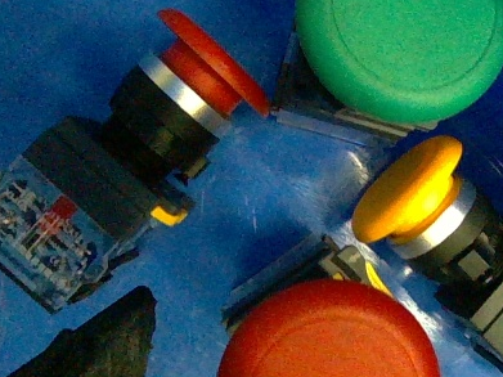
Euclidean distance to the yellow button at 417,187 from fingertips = 3.8 centimetres
